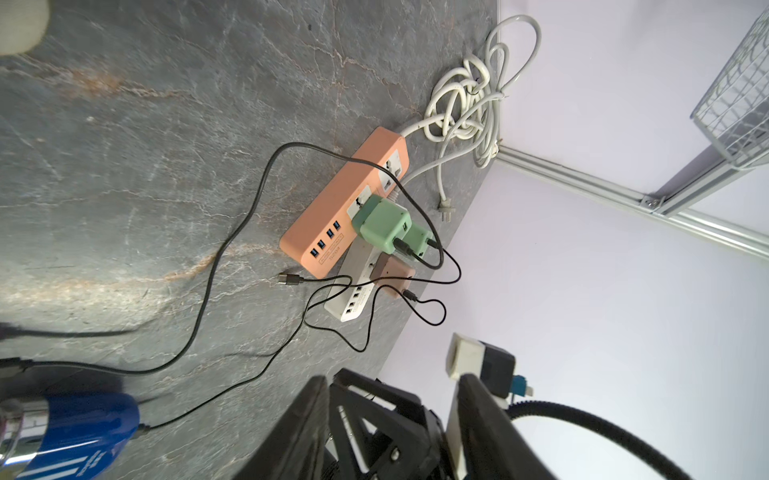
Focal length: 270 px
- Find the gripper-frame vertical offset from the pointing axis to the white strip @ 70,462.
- 3.3in down
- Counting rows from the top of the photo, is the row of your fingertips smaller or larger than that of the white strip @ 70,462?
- smaller
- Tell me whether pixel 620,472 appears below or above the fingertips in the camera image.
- below
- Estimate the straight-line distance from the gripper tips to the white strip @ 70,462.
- about 7.7in
